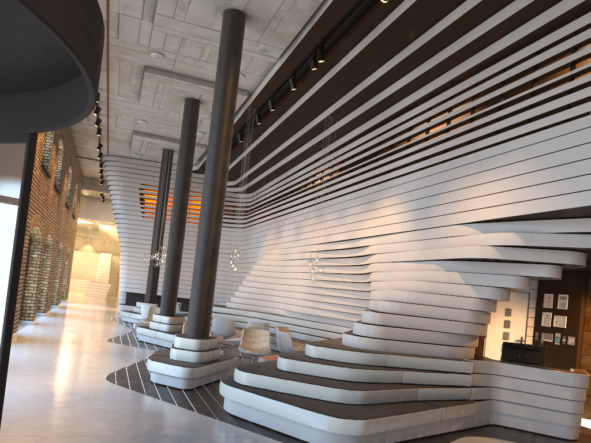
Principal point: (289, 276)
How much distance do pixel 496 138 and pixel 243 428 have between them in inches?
203

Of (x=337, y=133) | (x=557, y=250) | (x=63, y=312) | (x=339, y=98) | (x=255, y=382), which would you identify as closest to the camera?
(x=255, y=382)

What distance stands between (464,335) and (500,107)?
3.28 meters

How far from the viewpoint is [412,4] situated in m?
7.11

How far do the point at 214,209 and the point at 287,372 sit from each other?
9.77 feet

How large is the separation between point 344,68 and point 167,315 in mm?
6769

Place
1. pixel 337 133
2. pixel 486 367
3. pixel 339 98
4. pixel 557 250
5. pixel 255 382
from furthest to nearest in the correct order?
pixel 337 133 → pixel 339 98 → pixel 486 367 → pixel 557 250 → pixel 255 382

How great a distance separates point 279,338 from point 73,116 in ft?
26.3

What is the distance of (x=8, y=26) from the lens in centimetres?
250

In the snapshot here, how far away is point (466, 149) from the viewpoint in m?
7.65

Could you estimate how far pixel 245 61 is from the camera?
1031 centimetres

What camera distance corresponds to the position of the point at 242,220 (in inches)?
820

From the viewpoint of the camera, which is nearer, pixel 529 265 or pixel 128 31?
pixel 529 265

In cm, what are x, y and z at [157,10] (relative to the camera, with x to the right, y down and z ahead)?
(-220, -443, 845)

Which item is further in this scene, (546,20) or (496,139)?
(496,139)

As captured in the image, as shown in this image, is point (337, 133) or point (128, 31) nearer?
point (128, 31)

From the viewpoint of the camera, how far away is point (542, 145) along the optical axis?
6.27 metres

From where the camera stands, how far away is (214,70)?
10922mm

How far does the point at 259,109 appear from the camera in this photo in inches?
504

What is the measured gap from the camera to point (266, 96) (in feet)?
37.9

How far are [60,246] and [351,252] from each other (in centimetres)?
1298

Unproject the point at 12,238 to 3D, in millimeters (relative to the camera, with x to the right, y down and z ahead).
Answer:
(-1860, -256, 3423)

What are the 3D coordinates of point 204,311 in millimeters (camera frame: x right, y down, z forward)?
(-1341, 556, 8026)
